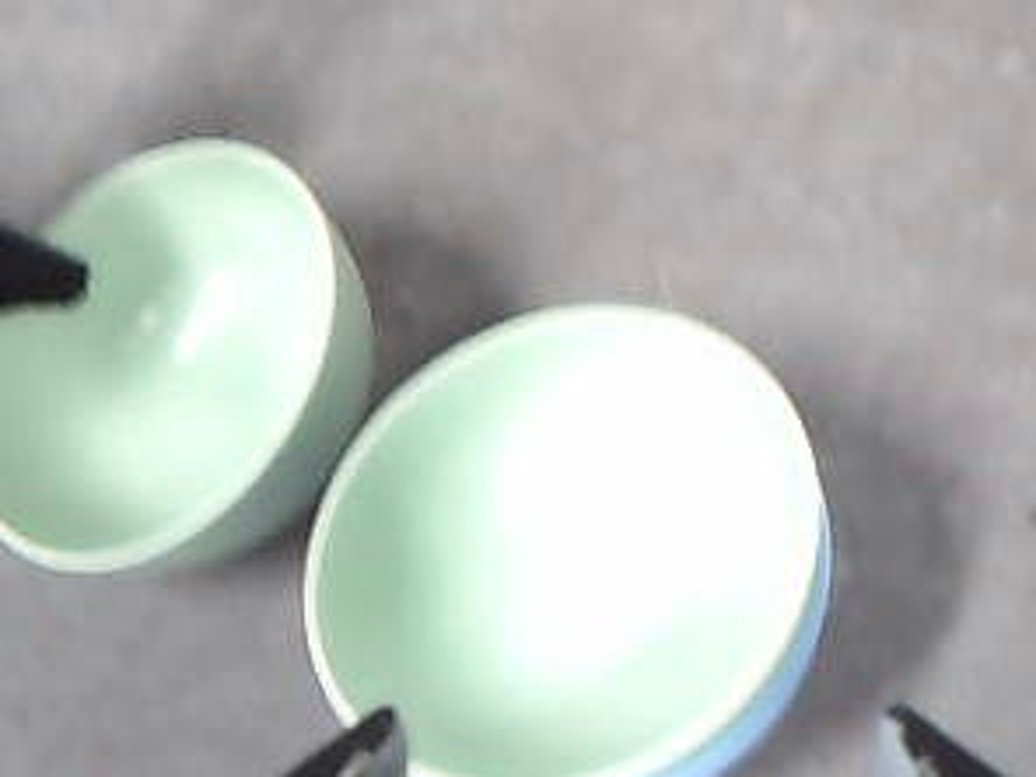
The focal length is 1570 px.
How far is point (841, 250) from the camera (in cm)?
50.1
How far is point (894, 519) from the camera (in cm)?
45.4
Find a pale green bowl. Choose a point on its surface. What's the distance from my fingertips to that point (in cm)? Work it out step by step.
Where the fingertips would meet: at (642, 747), depth ≈ 13.4 cm
Pale green bowl: at (152, 421), depth ≈ 50.9 cm
Forward = object depth − fingertip depth = 50.9 − 13.4 = 37.5 cm
Right of the fingertips ≈ -15.8 cm
Down from the fingertips ≈ -3.3 cm
Straight-line distance = √(forward² + right² + down²) = √(37.5² + (-15.8)² + (-3.3)²) = 40.8 cm
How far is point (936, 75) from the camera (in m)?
0.526
